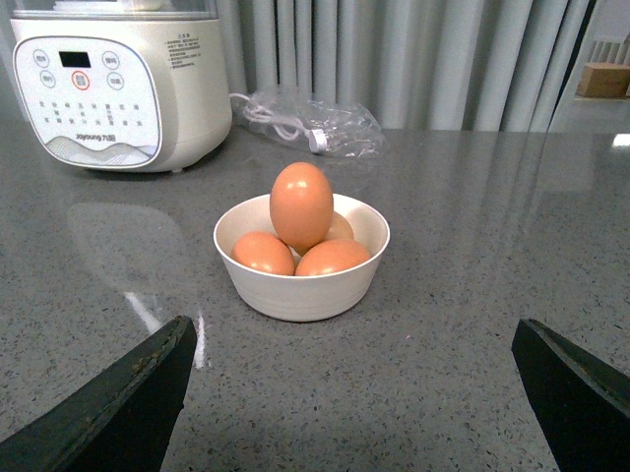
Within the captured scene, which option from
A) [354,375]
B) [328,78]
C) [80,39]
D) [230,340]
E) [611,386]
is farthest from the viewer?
[328,78]

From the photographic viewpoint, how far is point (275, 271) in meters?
0.25

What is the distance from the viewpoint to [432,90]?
67.9cm

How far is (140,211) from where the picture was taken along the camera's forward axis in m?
0.40

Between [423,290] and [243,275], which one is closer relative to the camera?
[243,275]

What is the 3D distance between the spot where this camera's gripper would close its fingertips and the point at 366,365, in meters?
0.14

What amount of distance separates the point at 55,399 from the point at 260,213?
174mm

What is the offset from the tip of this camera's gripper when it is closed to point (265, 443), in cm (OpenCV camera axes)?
(-3.2, 7.4, 8.4)

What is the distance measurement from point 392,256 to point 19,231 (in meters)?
0.34

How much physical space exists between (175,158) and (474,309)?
35.9 cm

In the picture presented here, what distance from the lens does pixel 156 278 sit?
0.975ft

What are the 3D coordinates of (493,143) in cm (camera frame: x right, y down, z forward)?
(28.5, -15.7, 62.5)

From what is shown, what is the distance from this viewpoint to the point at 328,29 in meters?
0.60

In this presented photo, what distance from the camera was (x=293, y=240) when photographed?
0.27 m

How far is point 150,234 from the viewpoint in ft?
1.17

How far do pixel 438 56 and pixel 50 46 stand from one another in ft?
1.79

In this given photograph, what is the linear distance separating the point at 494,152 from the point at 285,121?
0.32 metres

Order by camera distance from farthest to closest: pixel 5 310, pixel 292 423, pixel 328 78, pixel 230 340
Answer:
1. pixel 328 78
2. pixel 5 310
3. pixel 230 340
4. pixel 292 423

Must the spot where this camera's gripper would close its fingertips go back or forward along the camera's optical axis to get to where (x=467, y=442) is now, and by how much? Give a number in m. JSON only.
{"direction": "forward", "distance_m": 0.085}

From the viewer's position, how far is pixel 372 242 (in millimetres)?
288

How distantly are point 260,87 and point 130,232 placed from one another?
1.309ft

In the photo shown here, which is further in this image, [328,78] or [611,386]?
[328,78]

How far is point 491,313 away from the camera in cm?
26.7

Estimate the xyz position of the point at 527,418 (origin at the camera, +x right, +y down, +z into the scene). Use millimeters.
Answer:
(107, 90, 196)

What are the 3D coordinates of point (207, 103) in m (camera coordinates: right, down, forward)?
(-0.129, -0.163, 0.464)

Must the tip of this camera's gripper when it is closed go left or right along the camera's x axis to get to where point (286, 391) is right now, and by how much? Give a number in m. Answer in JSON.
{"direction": "left", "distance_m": 0.023}

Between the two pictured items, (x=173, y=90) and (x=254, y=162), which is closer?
(x=173, y=90)
